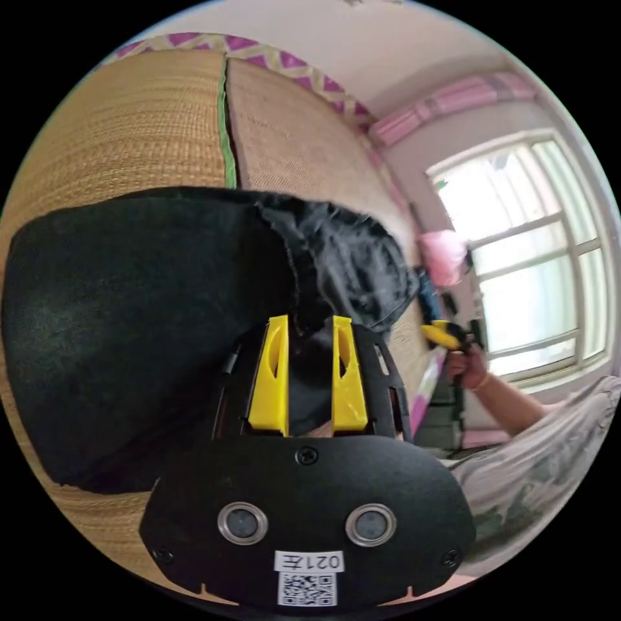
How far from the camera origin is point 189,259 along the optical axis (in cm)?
14.3

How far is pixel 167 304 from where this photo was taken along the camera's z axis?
12.6 centimetres

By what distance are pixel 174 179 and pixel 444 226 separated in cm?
171.4

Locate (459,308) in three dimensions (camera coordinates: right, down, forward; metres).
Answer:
(1.269, -0.070, 1.270)

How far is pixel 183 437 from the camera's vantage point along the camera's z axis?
111mm

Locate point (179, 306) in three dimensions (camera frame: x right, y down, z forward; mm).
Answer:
(-114, -9, 134)

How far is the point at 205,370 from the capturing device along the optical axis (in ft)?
0.46

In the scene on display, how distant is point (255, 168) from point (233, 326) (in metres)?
0.25

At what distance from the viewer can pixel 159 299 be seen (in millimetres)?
121

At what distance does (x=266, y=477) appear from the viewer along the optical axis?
0.131ft

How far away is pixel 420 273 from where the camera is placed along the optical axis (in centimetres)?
70.3

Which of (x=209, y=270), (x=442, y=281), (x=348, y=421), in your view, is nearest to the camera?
(x=348, y=421)

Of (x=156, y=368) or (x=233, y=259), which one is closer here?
(x=156, y=368)

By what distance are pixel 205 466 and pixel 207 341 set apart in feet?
0.41

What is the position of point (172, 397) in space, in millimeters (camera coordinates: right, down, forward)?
(-114, 67, 115)

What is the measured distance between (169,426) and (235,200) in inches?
9.67

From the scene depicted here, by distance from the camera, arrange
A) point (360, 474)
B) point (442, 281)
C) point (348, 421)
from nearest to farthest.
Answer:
point (360, 474) → point (348, 421) → point (442, 281)

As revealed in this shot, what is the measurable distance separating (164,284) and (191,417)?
11.6 cm

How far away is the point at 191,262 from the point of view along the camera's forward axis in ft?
0.47

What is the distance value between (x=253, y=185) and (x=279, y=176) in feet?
0.23

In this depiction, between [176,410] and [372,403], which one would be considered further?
[176,410]

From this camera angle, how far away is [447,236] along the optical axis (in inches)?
32.91

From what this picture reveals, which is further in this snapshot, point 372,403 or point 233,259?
point 233,259
